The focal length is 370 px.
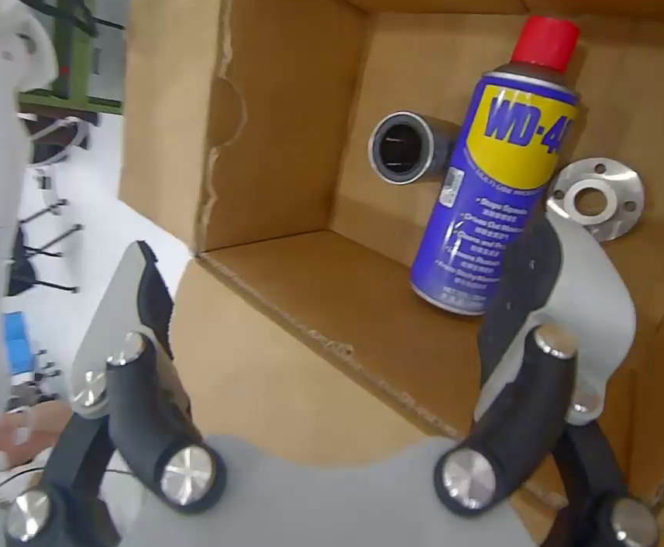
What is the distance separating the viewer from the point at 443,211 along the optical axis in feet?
0.822

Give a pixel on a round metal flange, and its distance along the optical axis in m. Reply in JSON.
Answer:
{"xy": [596, 197], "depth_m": 0.233}

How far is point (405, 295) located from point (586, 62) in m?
0.207

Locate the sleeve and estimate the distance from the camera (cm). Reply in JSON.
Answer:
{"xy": [404, 148], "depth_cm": 26.3}

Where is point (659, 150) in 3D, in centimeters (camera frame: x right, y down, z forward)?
(20.5, -7.5, 20.6)

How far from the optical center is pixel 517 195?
22.3 cm

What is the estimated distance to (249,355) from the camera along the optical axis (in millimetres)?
247

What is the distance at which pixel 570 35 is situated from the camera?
194 millimetres

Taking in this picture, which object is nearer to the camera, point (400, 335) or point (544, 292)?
point (544, 292)

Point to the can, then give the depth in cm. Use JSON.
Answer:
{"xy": [507, 177], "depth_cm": 21.9}

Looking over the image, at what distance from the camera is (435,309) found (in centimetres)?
27.1

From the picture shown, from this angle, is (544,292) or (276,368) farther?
(276,368)

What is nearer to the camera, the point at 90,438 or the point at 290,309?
the point at 90,438

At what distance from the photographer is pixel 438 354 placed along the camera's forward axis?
223mm

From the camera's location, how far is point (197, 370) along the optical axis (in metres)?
0.277

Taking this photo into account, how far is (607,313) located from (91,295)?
10.381ft

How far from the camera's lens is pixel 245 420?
246 mm

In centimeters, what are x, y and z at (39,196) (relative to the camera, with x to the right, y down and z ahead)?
(-258.0, -66.5, 312.1)

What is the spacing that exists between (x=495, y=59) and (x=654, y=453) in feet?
0.851

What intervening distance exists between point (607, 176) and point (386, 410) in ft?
0.666
